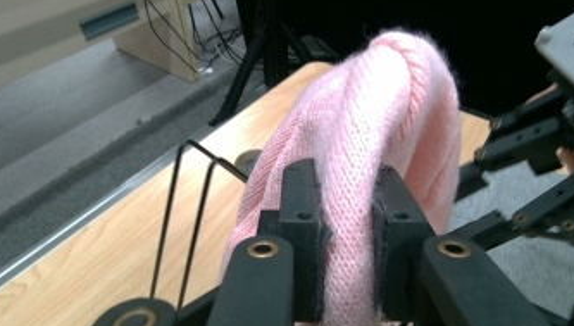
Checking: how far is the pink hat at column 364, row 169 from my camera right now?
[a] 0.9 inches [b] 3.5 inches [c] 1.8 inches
[b]

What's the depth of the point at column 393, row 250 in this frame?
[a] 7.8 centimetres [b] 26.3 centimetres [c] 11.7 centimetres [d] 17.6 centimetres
[a]

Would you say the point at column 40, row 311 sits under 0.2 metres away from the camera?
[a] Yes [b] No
[b]

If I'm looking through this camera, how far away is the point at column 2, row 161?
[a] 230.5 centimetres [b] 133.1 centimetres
[b]

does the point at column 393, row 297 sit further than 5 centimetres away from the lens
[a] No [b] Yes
[b]

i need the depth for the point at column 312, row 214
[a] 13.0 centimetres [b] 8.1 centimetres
[b]

